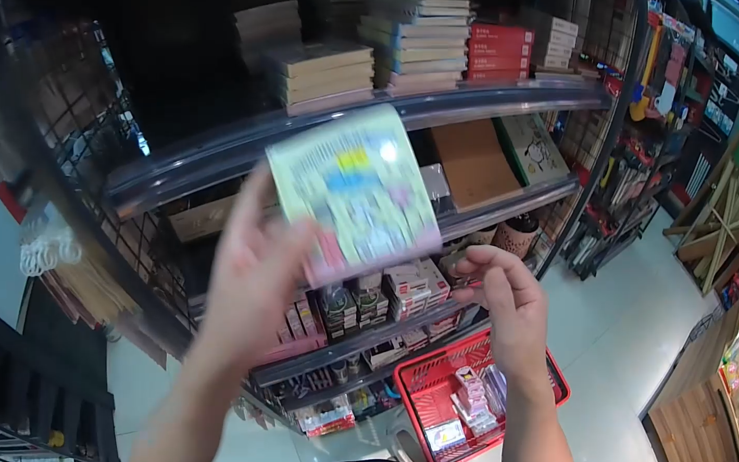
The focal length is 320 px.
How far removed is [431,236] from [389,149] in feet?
0.22

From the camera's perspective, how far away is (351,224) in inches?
9.03

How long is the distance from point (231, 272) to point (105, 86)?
1.301 feet

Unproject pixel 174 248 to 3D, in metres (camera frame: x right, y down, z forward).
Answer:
(-0.337, 0.025, 0.483)

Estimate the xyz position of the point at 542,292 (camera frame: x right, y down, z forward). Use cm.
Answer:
(16.5, 5.4, 26.7)

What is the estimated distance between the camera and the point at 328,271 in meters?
0.23

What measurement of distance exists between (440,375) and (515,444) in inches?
28.54

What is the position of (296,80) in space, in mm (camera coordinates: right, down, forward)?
(-71, -156, 297)

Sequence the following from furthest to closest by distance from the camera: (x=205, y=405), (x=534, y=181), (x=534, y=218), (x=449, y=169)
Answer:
(x=534, y=218) → (x=534, y=181) → (x=449, y=169) → (x=205, y=405)

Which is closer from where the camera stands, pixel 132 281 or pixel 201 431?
pixel 201 431

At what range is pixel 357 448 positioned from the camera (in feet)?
3.98

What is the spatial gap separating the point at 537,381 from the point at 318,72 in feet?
1.25

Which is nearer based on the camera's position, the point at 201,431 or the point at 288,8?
the point at 201,431

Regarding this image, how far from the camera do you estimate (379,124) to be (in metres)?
0.22

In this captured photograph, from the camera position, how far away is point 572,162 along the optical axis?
67.7cm

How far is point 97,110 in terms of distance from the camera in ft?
0.94

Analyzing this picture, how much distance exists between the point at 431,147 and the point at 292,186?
0.39 m

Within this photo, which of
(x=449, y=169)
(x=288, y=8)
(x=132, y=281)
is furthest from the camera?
(x=449, y=169)

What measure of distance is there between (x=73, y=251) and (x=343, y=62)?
0.35 m

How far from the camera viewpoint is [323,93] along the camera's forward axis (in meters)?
0.32

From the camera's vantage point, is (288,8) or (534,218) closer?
(288,8)

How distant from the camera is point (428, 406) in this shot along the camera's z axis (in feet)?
3.00

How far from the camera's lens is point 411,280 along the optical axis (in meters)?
0.67
